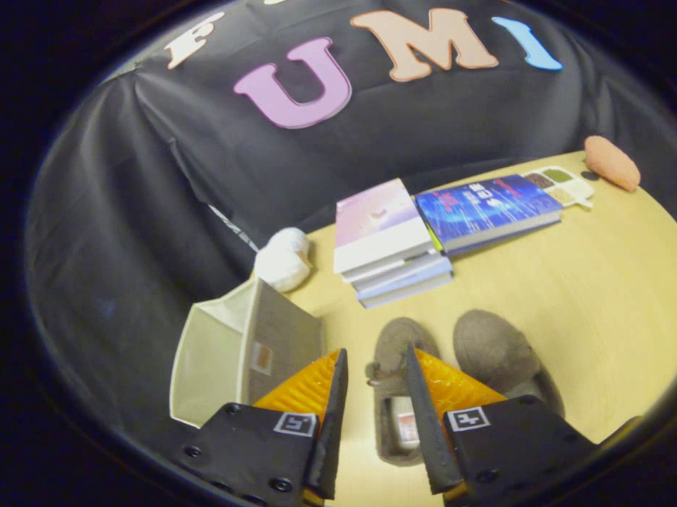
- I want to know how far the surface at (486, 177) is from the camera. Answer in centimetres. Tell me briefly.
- Looks like 49.6 centimeters.
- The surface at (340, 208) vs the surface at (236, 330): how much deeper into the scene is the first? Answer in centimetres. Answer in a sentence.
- Depth difference is 10.4 centimeters.
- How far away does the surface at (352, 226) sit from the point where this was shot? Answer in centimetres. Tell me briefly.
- Estimated at 44.2 centimeters.
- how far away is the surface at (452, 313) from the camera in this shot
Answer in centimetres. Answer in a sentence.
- It's roughly 31.1 centimeters from the lens.
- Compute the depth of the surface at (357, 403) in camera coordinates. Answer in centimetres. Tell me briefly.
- Roughly 28.0 centimeters.
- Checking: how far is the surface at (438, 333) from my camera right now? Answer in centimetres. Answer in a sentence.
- I'd say 30.2 centimeters.
